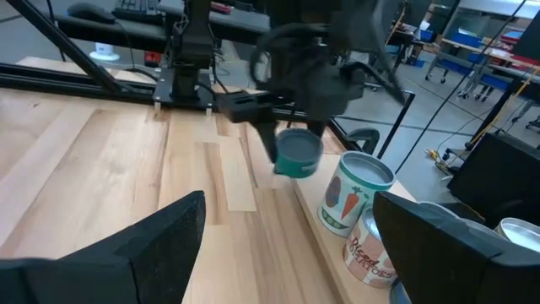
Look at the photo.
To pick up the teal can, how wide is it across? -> Close to 6.0 cm.
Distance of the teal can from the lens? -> Approximately 36.1 cm.
